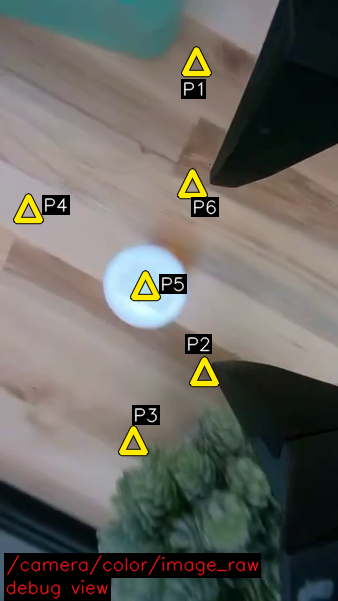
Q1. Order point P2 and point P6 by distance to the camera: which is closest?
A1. point P6

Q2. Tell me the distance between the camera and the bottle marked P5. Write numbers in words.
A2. seventeen centimetres

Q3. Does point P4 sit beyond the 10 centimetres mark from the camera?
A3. yes

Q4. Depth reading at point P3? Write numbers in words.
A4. twenty-eight centimetres

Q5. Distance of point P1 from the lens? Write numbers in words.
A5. nineteen centimetres

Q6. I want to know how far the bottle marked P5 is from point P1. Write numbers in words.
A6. fifteen centimetres

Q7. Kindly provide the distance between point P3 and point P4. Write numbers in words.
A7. twenty-two centimetres

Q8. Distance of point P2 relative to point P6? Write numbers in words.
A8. fifteen centimetres

